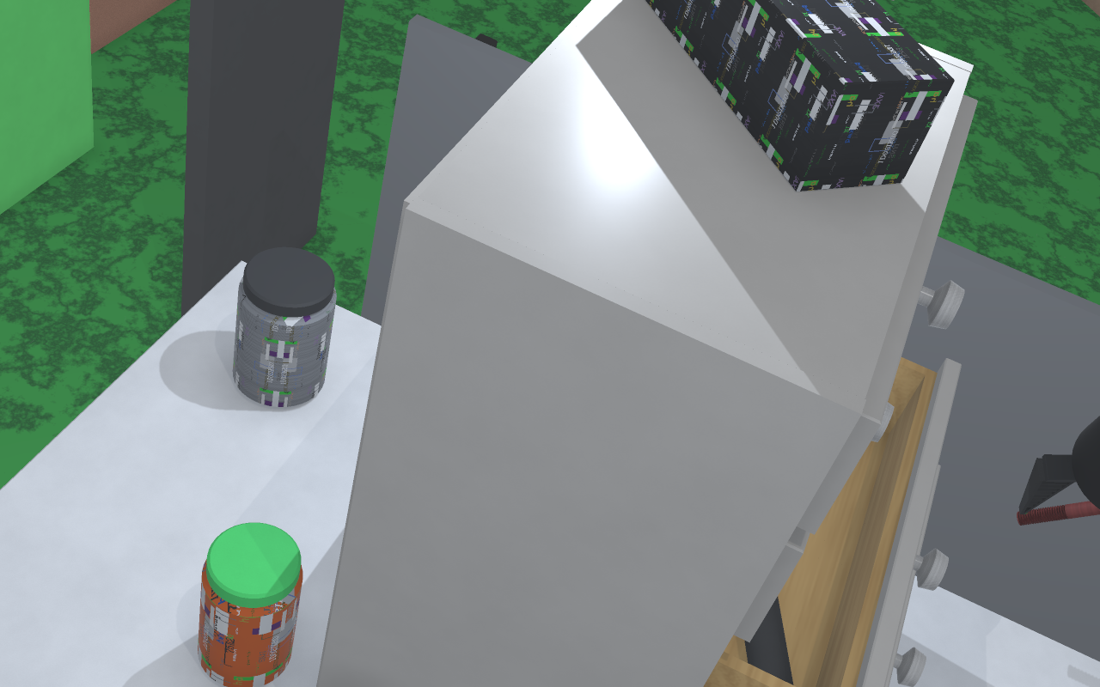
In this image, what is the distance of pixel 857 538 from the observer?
0.872 metres

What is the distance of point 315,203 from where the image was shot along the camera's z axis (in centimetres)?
252.6

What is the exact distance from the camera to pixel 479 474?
65.1 cm

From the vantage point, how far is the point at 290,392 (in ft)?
3.586

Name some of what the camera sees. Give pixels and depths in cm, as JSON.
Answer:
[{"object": "bolt", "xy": [1058, 513], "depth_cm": 99.5}]

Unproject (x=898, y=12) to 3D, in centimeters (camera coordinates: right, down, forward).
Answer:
(111.0, -105.5, 399.0)

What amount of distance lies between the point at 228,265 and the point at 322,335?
125.7 cm

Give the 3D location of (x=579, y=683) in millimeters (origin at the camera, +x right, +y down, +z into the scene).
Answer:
(17, 197, 726)

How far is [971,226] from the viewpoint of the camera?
3.189 metres

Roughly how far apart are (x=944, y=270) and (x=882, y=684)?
29.19 inches

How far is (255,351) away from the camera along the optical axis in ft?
3.483

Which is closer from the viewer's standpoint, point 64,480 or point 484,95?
point 64,480

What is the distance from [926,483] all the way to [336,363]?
0.571m

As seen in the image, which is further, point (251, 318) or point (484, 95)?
point (484, 95)

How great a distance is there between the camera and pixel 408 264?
0.583 m

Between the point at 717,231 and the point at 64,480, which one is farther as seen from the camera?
the point at 64,480

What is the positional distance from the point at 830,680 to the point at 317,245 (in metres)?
1.996

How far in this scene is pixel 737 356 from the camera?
21.31 inches
